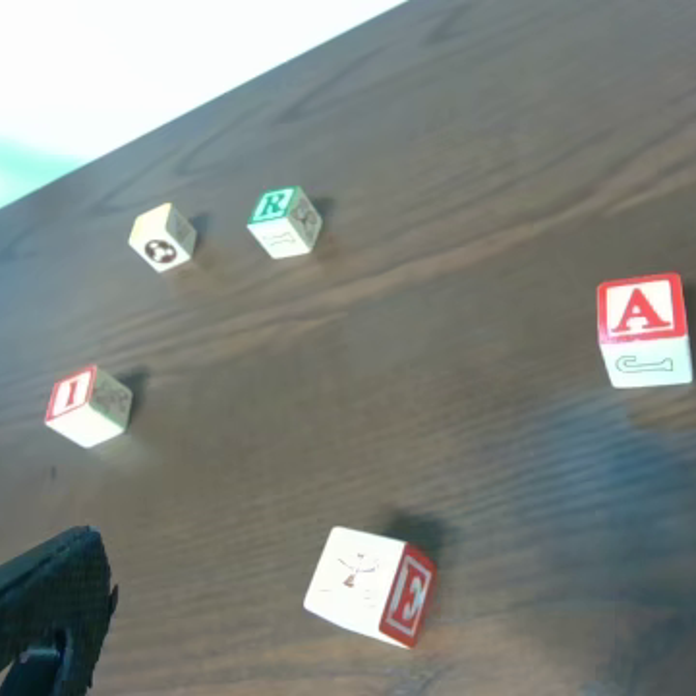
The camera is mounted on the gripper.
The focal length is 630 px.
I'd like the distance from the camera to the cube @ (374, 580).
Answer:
8.2 in from the camera.
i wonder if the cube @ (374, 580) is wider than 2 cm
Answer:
Yes.
